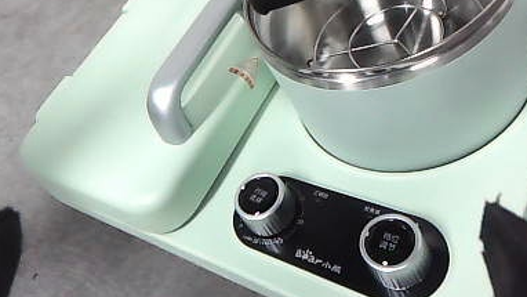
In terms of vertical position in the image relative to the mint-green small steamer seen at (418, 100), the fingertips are further down.
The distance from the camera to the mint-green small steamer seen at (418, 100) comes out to 319 mm.
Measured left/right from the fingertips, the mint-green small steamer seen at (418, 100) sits 86 mm right.
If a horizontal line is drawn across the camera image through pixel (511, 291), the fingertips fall above it.
